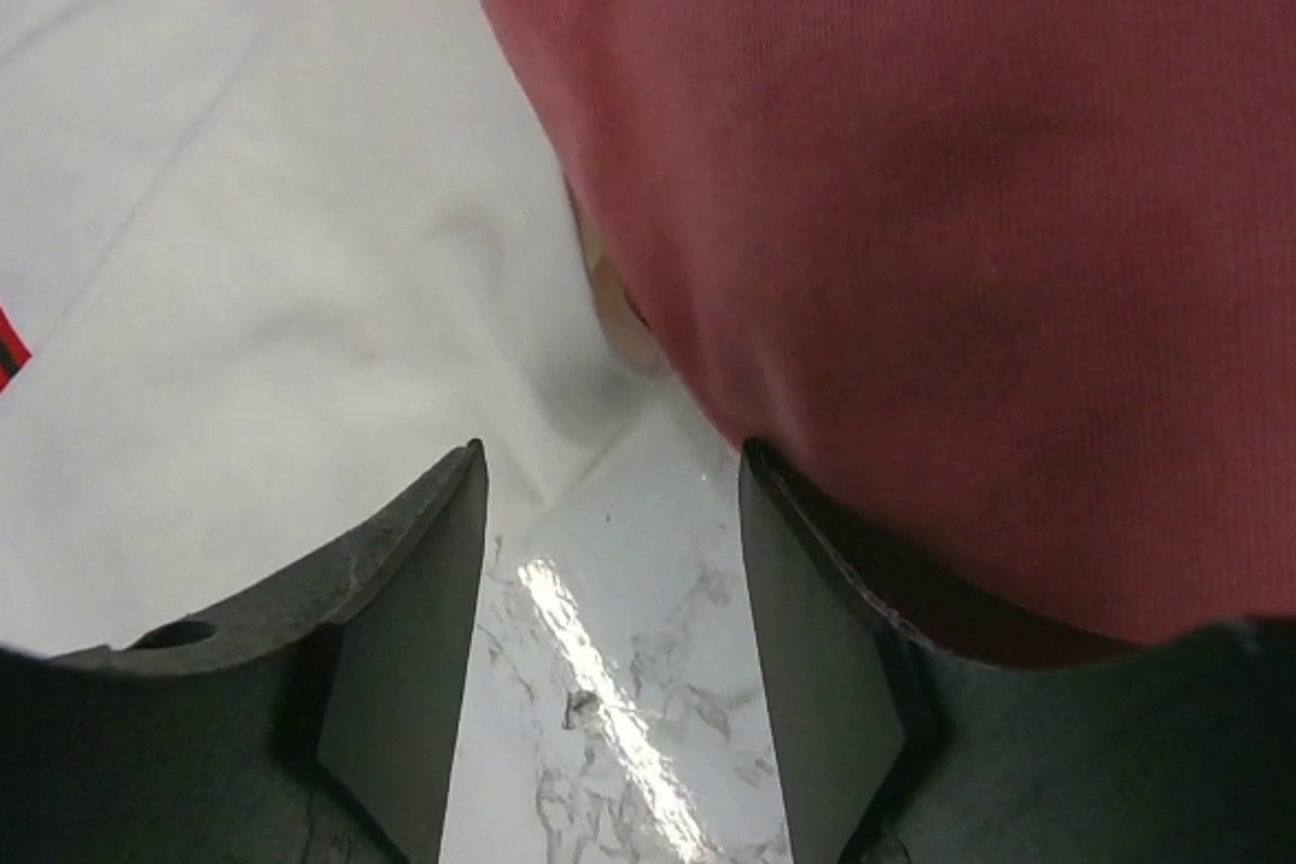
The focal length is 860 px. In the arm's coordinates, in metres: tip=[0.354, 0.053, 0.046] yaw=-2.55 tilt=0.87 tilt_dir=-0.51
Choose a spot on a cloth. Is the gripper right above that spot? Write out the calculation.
Cloth: at (937, 122)
Going straight down, the gripper lands at: (688, 434)
Error right in the picture ≈ 0.057 m
Error up in the picture ≈ 0.051 m
Picture right, in the arm's axes = (cos(yaw), sin(yaw)) = (cos(-2.55), sin(-2.55)) = (-0.830, -0.558)
Picture up, in the arm's axes = (-sin(yaw), cos(yaw)) = (0.558, -0.830)
Move = error right × picture right + error up × picture up = 0.057 × (-0.830, -0.558) + 0.051 × (0.558, -0.830) = (-0.019, -0.074) m
New position = tip + move = (0.354, 0.053) + (-0.019, -0.074) = (0.335, -0.021) m
Length of the move = √((-0.019)² + (-0.074)²) = 0.076 m
Lined up (within 0.02 m)? 0.076 ≥ 0.02, so no
